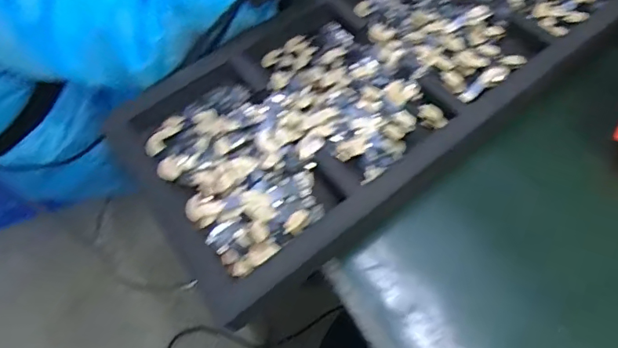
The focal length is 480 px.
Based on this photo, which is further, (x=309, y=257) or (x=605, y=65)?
(x=605, y=65)

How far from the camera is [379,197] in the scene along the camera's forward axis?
0.364 metres

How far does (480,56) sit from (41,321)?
1.199m

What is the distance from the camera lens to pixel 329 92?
43.2 centimetres

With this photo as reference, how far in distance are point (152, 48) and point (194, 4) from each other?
0.173 ft

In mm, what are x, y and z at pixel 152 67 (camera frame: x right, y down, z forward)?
(-136, -95, 440)

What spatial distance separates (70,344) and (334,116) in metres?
1.059

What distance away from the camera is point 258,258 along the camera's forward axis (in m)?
0.366

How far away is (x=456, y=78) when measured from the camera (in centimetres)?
42.5

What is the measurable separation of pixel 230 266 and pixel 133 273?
3.059 ft

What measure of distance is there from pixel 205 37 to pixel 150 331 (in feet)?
2.980

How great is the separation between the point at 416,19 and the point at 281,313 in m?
0.762

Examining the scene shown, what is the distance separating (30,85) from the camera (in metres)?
0.585

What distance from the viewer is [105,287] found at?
1226 mm

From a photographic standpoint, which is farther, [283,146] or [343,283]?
[283,146]

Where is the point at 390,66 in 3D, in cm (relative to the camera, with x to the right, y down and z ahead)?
(7.7, -10.1, 44.0)

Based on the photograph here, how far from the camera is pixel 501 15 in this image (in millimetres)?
439

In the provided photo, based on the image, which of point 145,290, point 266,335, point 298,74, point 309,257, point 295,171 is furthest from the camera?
point 145,290

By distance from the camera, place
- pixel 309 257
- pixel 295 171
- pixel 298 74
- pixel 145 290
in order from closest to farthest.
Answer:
pixel 309 257 → pixel 295 171 → pixel 298 74 → pixel 145 290

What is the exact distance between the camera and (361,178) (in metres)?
0.390

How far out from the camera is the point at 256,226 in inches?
15.15

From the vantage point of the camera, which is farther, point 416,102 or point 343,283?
point 416,102

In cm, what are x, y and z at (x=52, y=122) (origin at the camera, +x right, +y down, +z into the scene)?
(-31.1, -6.5, 63.2)
